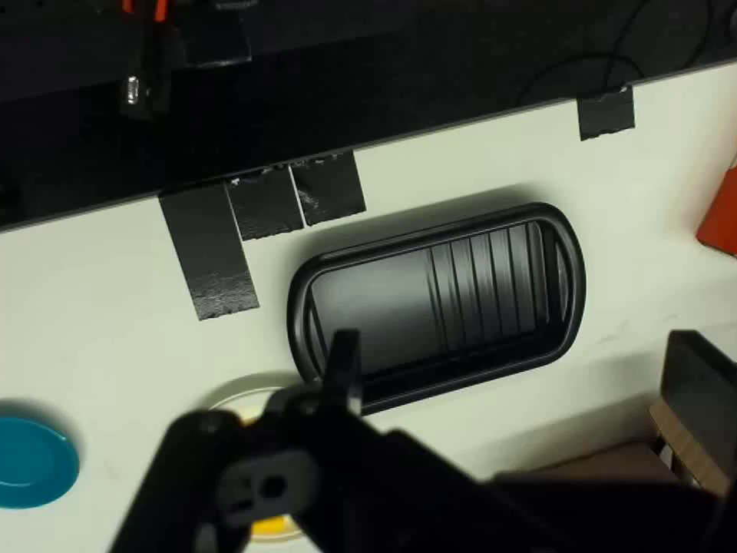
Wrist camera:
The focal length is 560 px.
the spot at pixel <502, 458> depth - 58 centimetres
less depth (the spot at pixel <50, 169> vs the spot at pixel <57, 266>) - The spot at pixel <57, 266>
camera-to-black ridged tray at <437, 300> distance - 49 centimetres
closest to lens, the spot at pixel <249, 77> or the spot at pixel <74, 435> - The spot at pixel <74, 435>
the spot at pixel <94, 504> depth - 52 centimetres
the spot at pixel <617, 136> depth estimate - 46 centimetres
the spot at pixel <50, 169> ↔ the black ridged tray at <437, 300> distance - 85 centimetres
